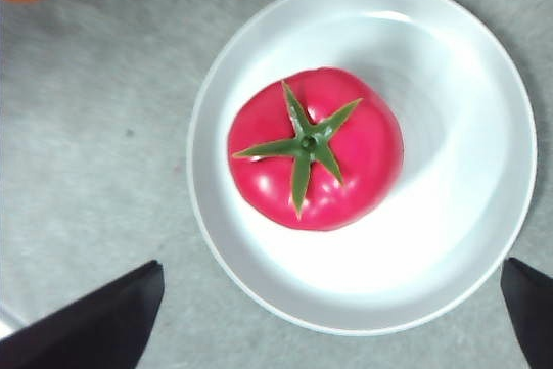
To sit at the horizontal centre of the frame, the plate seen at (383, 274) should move left.
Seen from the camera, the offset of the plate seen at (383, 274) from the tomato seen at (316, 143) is 1.3 in right, 2.7 in down and 2.1 in forward.
